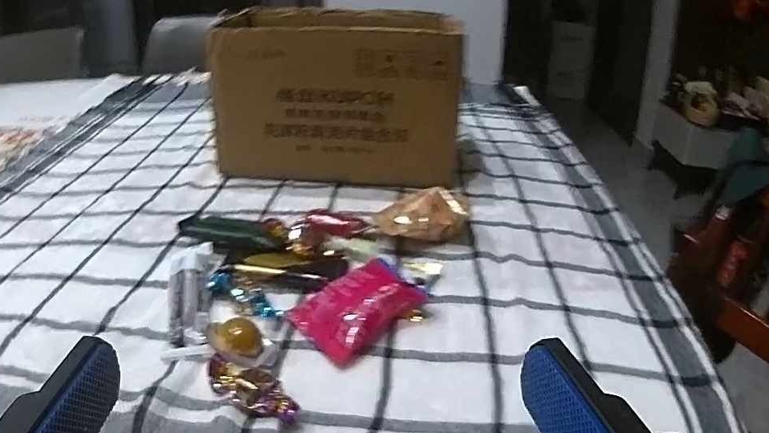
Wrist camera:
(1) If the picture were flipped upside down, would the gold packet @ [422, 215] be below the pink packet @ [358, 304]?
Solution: yes
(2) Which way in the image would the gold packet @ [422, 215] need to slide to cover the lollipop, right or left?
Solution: left
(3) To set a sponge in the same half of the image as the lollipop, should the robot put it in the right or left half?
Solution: left
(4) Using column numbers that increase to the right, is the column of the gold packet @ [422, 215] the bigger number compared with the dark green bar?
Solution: yes
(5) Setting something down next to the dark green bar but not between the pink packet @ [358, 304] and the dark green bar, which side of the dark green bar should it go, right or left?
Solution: left
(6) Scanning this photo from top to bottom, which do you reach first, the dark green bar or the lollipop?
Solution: the dark green bar
